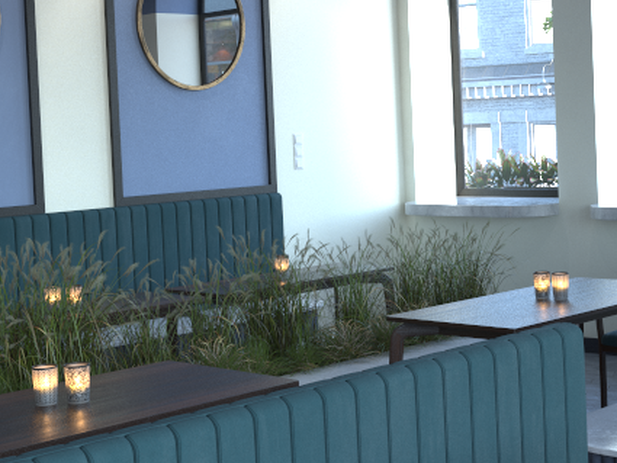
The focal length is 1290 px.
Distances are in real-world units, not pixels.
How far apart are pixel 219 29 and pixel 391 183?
1.92 m

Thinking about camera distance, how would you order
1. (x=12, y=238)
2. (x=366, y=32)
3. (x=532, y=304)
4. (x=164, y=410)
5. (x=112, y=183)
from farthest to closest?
(x=366, y=32) > (x=112, y=183) > (x=12, y=238) > (x=532, y=304) > (x=164, y=410)

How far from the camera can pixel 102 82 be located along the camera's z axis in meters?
7.75

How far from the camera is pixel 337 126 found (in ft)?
29.9

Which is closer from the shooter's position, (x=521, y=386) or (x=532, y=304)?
(x=521, y=386)

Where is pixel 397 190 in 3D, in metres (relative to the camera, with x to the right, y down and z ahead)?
(0.66, -0.30, 9.56)

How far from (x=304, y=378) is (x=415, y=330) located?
0.57 metres

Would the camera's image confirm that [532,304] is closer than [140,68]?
Yes

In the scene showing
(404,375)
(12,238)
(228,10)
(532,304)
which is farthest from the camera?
(228,10)

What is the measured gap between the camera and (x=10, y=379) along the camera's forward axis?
510cm

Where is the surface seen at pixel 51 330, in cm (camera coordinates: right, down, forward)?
(-100, 38, 518)

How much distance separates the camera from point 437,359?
11.3 feet

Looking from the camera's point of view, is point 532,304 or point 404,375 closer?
point 404,375

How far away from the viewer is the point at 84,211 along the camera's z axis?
7.63m

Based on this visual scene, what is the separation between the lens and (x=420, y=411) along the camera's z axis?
3361mm

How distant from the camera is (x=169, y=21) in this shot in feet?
26.4

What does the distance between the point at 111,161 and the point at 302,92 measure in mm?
1646

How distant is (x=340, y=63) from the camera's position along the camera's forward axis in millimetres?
9114

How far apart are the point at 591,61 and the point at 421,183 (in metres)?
1.80

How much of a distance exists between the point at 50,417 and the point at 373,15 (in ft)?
19.6

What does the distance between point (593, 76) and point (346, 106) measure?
1.82 m

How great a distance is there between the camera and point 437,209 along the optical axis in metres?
9.00

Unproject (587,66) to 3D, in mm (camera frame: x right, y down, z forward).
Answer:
(1836, -1090, 8340)
